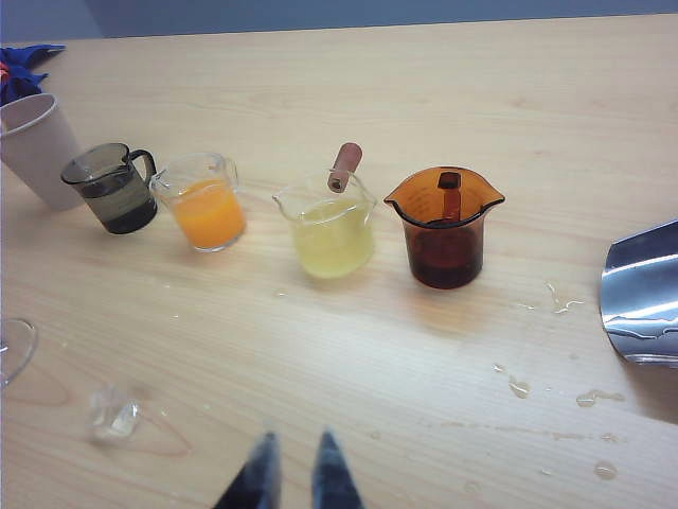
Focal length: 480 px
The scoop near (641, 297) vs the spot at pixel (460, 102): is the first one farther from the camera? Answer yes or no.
No
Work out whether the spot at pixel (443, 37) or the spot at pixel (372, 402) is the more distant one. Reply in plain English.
The spot at pixel (443, 37), by depth.
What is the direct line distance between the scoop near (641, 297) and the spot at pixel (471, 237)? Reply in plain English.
Approximately 3.8 in.
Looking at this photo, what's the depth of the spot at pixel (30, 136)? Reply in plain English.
Estimated at 16.6 in.
